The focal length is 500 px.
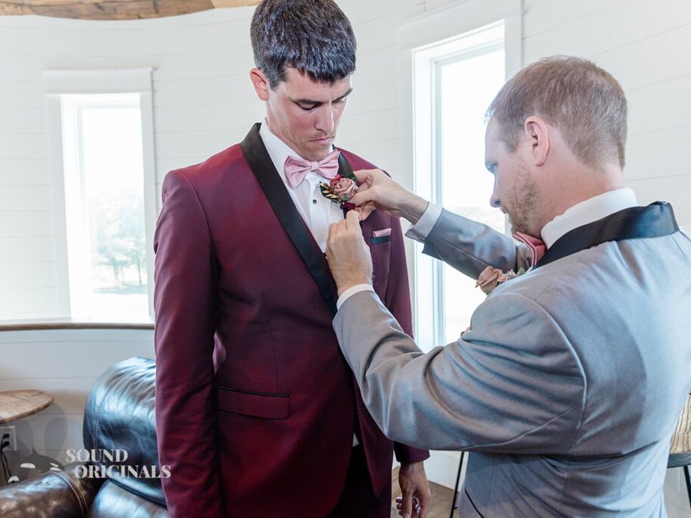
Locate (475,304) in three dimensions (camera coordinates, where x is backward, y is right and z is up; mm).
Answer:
(-3107, 814, -287)

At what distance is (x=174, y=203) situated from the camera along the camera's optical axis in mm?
1074

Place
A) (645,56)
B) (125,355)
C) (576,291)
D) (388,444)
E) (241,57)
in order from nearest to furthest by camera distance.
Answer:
1. (576,291)
2. (388,444)
3. (645,56)
4. (125,355)
5. (241,57)

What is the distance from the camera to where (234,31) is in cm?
366

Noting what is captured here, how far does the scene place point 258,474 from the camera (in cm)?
113

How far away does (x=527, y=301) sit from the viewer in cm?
76

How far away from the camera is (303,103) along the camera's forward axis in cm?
114

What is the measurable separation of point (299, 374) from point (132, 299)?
138 inches

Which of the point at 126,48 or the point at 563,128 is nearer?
the point at 563,128

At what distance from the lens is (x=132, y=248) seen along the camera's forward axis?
4163 mm

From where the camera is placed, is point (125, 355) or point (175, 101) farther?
point (175, 101)

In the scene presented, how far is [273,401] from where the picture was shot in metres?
1.11

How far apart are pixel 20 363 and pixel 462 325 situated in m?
2.65

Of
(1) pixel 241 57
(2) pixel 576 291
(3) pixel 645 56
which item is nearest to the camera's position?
(2) pixel 576 291

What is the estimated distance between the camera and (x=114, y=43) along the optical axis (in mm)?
3815

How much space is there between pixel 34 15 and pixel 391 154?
9.46ft

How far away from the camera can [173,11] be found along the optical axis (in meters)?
3.73

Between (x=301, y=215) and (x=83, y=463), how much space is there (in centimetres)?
147

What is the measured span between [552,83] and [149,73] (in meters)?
3.63

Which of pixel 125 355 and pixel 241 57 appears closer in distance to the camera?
pixel 125 355

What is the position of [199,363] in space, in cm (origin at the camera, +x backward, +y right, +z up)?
(-109, -32, -23)

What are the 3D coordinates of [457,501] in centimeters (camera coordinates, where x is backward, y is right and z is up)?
(-303, 68, -148)

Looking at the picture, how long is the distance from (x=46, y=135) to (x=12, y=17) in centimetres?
86
